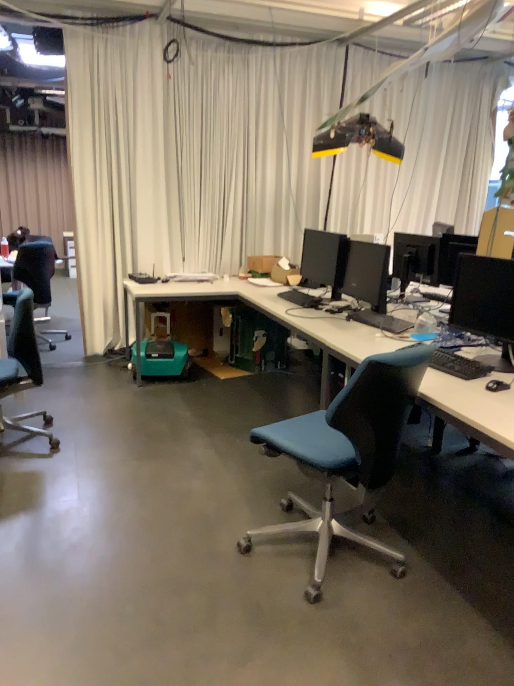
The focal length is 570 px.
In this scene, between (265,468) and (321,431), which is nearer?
(321,431)

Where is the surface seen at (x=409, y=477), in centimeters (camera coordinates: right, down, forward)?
(82, 73, 306)

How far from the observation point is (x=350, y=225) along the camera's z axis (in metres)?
5.00

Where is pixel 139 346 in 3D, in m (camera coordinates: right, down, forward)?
(-0.96, 0.04, 4.56)

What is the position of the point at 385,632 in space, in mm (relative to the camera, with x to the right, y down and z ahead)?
(442, 1010, 1966)

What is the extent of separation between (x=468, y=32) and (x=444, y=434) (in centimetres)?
254

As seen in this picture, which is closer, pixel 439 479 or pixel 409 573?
pixel 409 573

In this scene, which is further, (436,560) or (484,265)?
(484,265)

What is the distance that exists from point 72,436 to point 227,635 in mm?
1854

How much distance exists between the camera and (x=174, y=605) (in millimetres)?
2059

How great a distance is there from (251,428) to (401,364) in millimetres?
1159

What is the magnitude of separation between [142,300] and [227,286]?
75cm

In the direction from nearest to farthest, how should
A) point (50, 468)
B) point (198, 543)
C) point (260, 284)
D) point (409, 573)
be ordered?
point (409, 573)
point (198, 543)
point (50, 468)
point (260, 284)

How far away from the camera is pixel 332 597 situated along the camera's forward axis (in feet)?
6.98

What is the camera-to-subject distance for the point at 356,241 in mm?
3770

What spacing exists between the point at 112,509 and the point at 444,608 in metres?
1.50

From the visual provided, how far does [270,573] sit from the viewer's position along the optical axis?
2254 mm

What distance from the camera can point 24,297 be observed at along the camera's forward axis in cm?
314

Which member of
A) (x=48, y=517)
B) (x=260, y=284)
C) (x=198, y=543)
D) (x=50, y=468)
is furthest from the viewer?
(x=260, y=284)

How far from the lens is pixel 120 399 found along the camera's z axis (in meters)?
4.07

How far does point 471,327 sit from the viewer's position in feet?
8.82

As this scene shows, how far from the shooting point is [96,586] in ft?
7.04

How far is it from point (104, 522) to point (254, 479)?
82 cm
